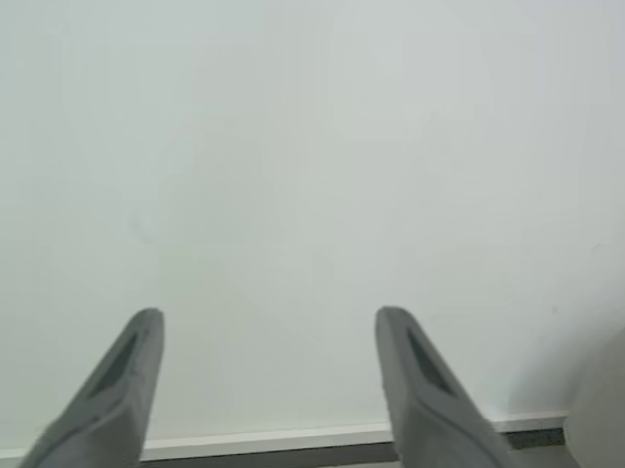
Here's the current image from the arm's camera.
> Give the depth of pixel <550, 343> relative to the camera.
about 78.5 cm
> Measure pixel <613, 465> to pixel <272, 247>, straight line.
about 45.8 cm
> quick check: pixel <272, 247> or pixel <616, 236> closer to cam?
pixel <272, 247>
